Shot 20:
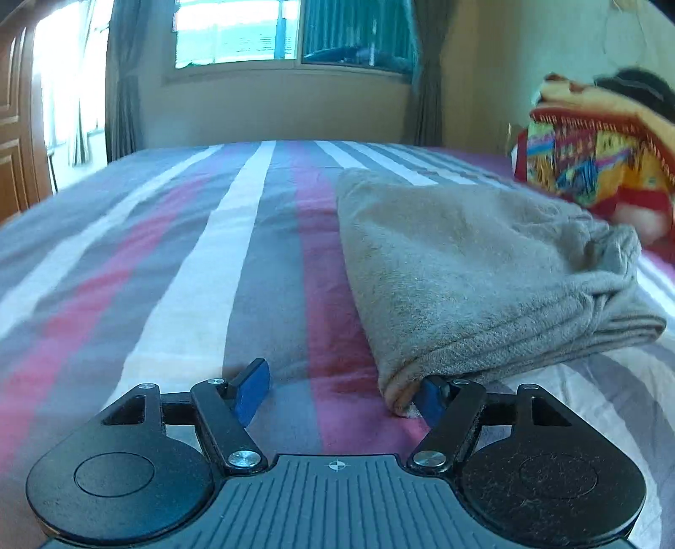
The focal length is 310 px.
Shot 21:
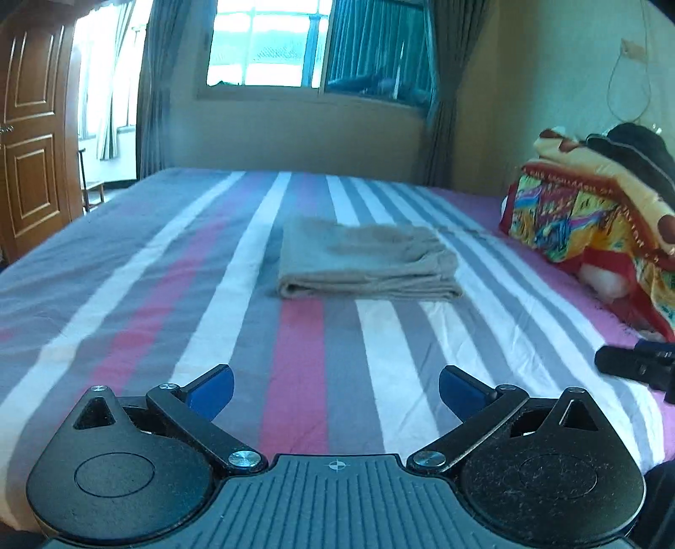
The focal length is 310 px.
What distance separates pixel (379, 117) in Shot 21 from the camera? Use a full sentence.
The z-distance from the camera to pixel (379, 117) in Shot 21 is 181.4 cm.
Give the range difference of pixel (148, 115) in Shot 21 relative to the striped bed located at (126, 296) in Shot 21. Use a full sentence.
Seen from the camera, pixel (148, 115) in Shot 21 lies further off than the striped bed located at (126, 296) in Shot 21 by about 104.8 cm.
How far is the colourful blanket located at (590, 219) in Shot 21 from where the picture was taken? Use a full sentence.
The colourful blanket located at (590, 219) in Shot 21 appears at a camera distance of 61.2 cm.
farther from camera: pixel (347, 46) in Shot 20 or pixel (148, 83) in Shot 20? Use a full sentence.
Checking pixel (347, 46) in Shot 20 against pixel (148, 83) in Shot 20, the farther from the camera turns out to be pixel (347, 46) in Shot 20.
